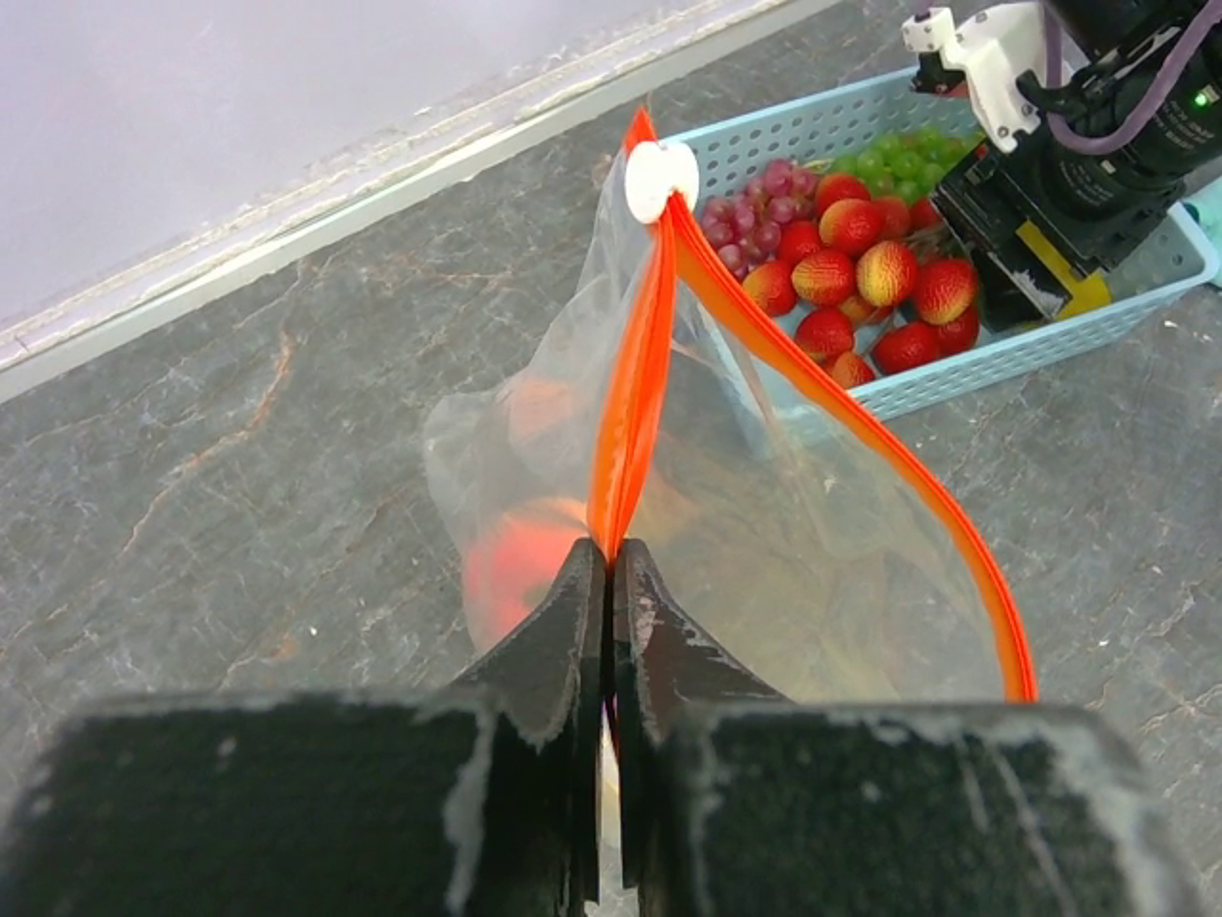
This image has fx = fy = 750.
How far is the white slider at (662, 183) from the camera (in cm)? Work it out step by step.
Real size ≈ 1.5 cm
Endpoints: (625, 183), (697, 183)
Size in the image = 697 - 625 = 72 px
Distance = focal length * real size / size in the image = 750 * 1.5 / 72 = 15.6 cm
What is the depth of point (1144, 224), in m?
0.40
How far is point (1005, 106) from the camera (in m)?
0.39
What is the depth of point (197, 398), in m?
0.52
